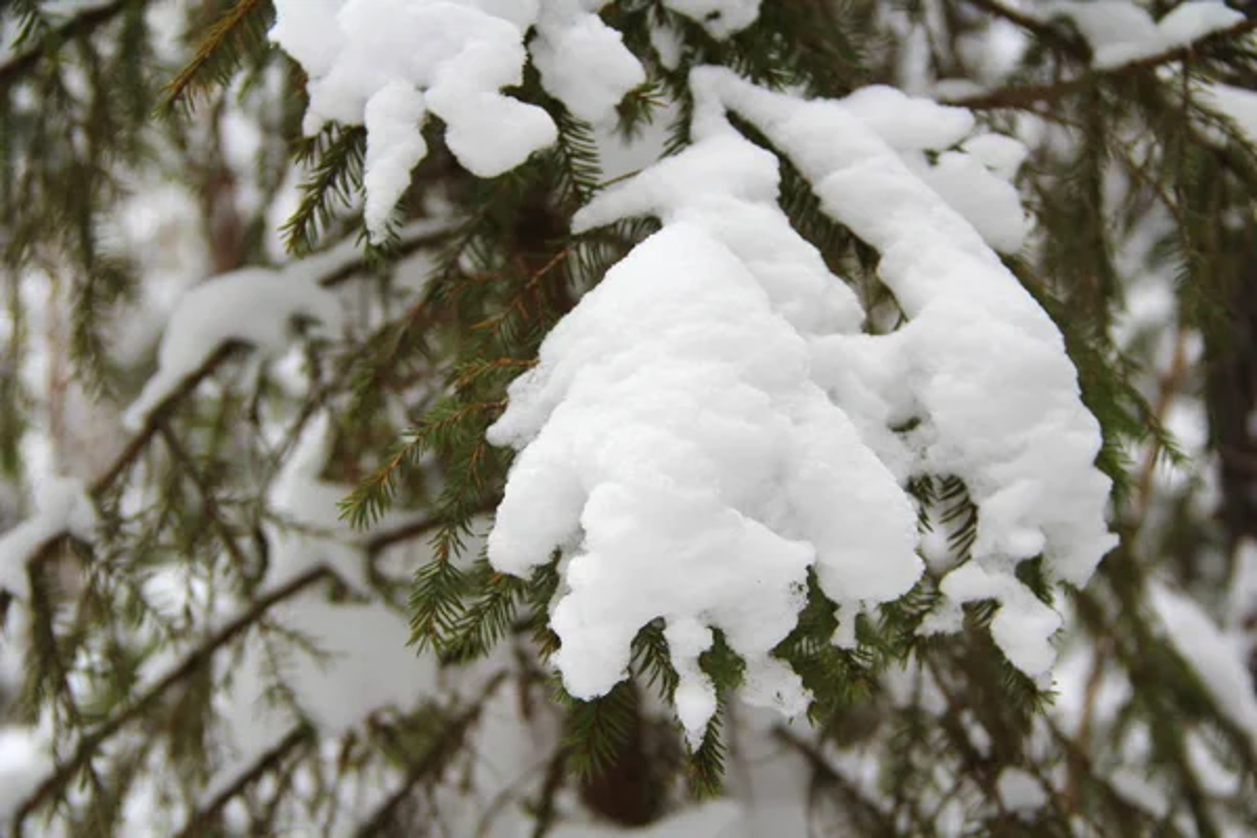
**Depth check: which is nearer the camera, the tree branch at 160,692 or point 1025,600?**
point 1025,600

**What's the depth to the brown branch at 206,497?**
115.7 cm

**what is distance of point 640,453 to the camera**
75.1 cm

